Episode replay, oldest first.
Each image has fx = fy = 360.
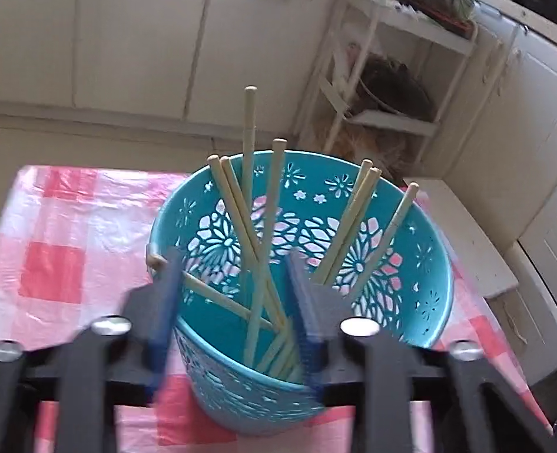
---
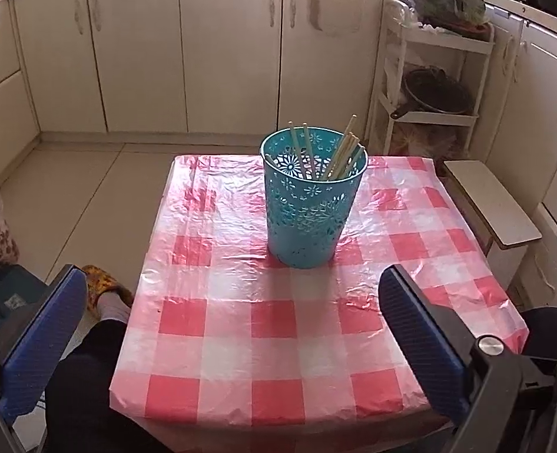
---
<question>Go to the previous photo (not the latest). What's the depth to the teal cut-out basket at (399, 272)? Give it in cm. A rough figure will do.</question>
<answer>21</answer>
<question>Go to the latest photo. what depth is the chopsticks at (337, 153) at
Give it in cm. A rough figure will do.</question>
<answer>48</answer>
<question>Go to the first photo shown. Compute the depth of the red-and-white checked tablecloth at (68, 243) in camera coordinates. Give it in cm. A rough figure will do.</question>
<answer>28</answer>
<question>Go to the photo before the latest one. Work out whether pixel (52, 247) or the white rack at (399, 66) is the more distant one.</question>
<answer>white rack at (399, 66)</answer>
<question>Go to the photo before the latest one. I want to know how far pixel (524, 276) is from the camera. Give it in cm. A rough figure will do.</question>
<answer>75</answer>
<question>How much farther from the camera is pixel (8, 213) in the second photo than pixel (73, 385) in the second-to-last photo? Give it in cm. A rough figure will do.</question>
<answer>104</answer>
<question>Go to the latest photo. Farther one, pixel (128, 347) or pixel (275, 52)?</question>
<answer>pixel (275, 52)</answer>
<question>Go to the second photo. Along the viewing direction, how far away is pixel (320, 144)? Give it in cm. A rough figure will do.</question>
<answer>50</answer>
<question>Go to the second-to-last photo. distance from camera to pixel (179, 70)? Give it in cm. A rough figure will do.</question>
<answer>98</answer>
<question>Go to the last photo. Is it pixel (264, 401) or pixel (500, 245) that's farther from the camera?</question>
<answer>pixel (500, 245)</answer>
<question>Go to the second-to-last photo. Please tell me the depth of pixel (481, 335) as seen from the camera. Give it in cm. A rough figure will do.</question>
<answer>36</answer>
